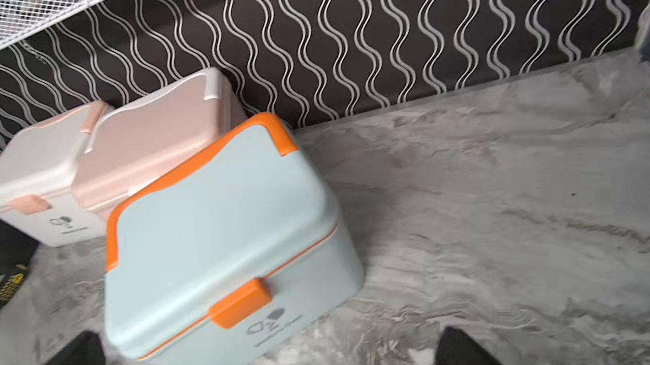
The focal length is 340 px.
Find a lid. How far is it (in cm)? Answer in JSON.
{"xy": [241, 209], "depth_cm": 29.7}
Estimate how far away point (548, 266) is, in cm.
31.6
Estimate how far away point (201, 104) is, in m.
0.434
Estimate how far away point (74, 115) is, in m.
0.567
